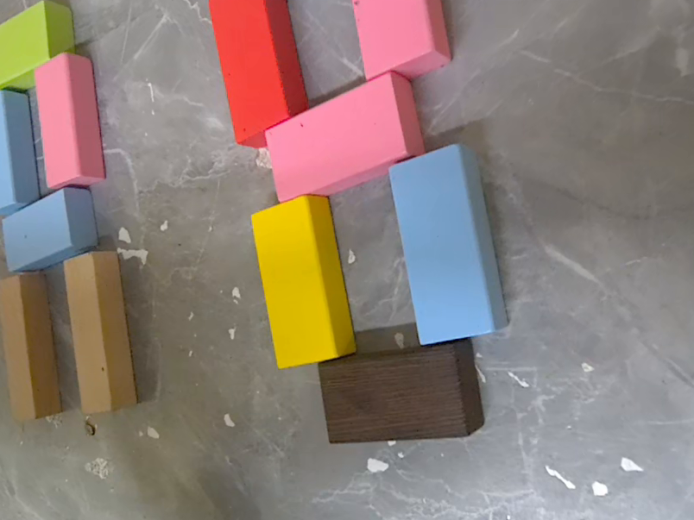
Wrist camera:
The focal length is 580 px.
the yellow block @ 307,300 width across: 0.03m
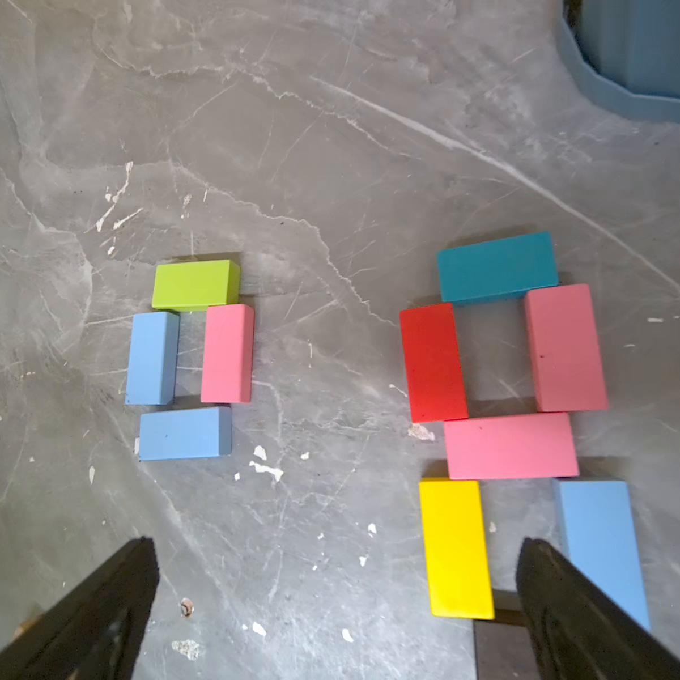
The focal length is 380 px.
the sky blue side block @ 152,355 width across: 0.03m
